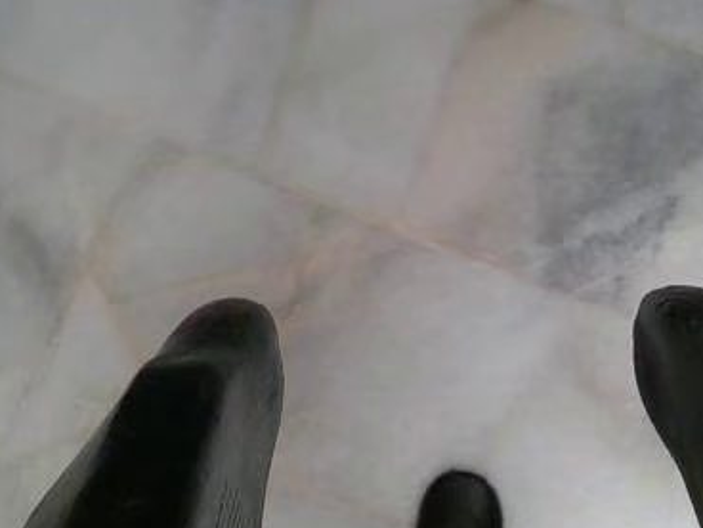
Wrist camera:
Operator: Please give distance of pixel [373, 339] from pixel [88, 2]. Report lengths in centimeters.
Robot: About 46.7 cm apart.
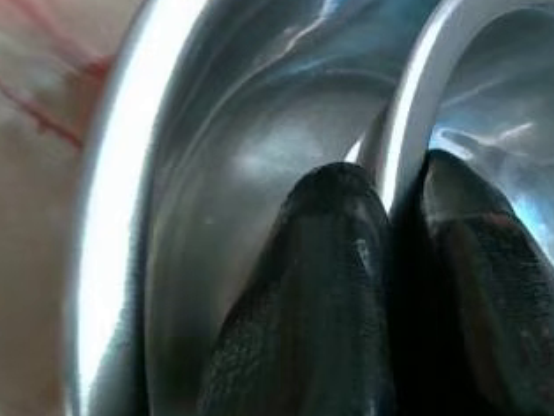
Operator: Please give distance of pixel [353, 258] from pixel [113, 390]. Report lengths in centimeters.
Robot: About 3.0 cm apart.
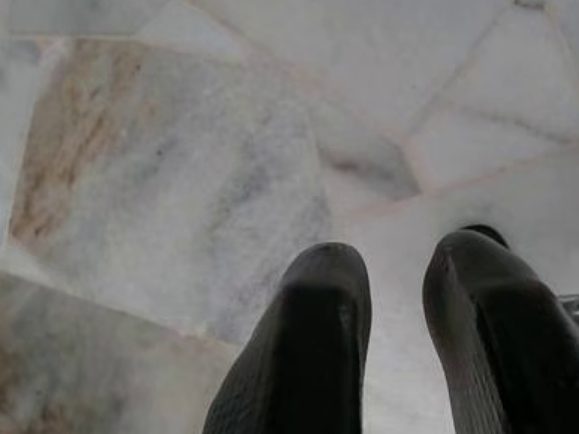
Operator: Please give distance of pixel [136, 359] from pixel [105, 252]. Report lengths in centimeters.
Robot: About 13.9 cm apart.
